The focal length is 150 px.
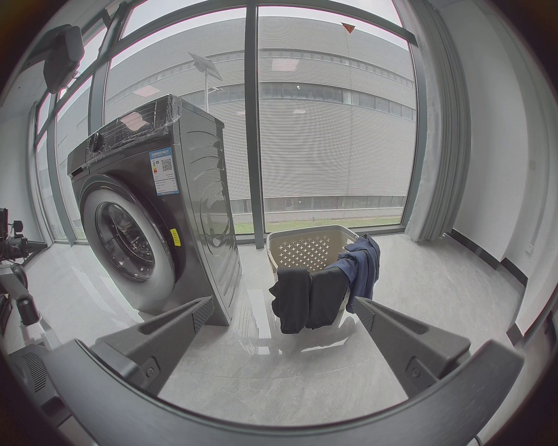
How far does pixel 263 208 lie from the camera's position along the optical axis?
46.64 inches

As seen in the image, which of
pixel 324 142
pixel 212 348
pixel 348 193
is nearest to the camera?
pixel 212 348

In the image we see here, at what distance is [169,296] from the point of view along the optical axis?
18.52 inches

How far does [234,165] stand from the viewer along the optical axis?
0.99 meters

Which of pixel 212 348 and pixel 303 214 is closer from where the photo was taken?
pixel 212 348

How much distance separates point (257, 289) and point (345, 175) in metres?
1.04

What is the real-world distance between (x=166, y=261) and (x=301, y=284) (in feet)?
1.26

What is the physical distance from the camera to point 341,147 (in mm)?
1022

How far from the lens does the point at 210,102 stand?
0.79 m

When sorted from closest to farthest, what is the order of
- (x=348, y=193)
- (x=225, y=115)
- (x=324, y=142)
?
1. (x=225, y=115)
2. (x=324, y=142)
3. (x=348, y=193)

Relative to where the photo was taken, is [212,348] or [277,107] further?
[277,107]

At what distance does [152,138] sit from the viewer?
0.25 m

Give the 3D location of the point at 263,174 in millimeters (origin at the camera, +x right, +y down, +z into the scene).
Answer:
(-117, -357, 1073)

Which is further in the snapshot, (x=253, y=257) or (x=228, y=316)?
(x=253, y=257)

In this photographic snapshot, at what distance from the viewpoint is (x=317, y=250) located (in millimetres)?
732

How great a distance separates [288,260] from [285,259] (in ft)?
0.06

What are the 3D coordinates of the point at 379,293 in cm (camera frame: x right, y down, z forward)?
(55.2, 39.0, 69.3)

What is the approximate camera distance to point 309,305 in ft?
1.49

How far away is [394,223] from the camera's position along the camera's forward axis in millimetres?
1350

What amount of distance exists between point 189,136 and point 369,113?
50.14 inches

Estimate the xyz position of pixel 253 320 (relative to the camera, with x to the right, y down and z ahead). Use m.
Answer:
(-0.117, 0.444, 0.614)

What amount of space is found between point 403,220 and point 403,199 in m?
0.23

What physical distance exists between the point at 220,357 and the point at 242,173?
1.04m
